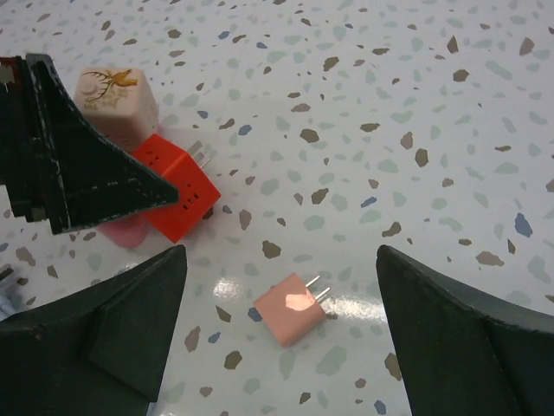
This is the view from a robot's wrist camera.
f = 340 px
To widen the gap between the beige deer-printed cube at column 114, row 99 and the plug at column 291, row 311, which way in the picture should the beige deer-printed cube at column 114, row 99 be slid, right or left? left
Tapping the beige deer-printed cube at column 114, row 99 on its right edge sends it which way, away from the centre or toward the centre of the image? away from the centre
